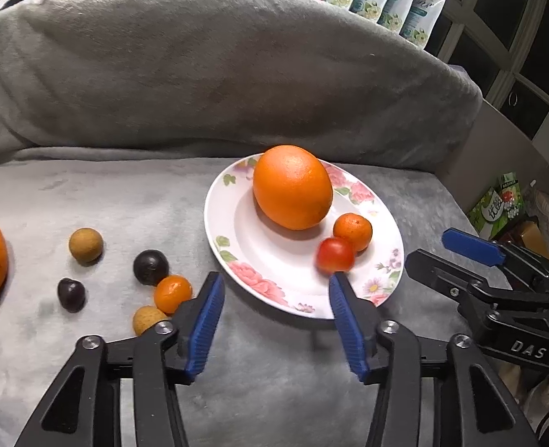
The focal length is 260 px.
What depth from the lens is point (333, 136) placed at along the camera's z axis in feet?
1.033

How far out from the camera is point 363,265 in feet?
0.718

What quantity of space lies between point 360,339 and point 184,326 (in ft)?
0.195

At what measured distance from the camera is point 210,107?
0.232 m

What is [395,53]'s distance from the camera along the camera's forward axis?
0.756 feet

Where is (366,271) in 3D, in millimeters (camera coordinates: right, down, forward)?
(80, 42, 213)

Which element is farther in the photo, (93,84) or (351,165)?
(351,165)

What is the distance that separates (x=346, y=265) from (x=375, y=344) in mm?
129

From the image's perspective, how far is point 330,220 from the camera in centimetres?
25.8

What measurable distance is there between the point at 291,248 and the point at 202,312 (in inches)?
5.60

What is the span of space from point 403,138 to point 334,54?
0.181 metres

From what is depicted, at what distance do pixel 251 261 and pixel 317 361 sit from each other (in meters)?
0.091

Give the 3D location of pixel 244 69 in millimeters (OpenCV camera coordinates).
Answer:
(-28, -143, 208)

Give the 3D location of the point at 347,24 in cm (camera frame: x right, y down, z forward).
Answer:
(7.4, -20.1, 19.8)

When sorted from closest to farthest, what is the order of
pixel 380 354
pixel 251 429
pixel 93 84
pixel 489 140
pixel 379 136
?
pixel 380 354 → pixel 251 429 → pixel 93 84 → pixel 379 136 → pixel 489 140

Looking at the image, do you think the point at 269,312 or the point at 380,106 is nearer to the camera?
the point at 269,312

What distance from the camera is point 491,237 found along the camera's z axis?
55.8 cm

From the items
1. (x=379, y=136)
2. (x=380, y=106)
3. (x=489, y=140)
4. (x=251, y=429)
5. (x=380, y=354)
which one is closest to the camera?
(x=380, y=354)

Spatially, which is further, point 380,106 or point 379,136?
point 379,136

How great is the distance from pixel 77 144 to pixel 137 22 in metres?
0.160

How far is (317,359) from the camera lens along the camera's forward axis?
0.167 metres

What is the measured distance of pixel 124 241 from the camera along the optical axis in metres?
0.187

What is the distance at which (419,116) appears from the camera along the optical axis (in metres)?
0.311
